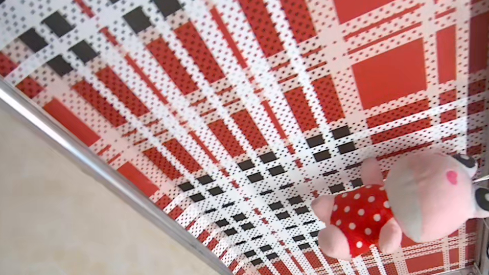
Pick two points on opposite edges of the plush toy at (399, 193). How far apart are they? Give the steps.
Real size ≈ 8.8 cm
Opposite edges: (392, 166), (413, 240)
Size in pixels = √((413 − 392)² + (240 − 166)²) = 77 px
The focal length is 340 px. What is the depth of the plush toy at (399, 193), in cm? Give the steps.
Depth = focal length × real size ÷ size in pixels = 340 × 8.8 ÷ 77 = 38.9 cm
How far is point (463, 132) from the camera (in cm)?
43.4
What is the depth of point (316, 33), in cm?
33.3
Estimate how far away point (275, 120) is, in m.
0.420
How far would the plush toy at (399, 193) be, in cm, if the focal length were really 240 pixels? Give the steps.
Depth = focal length × real size ÷ size in pixels = 240 × 8.8 ÷ 77 = 27.4 cm
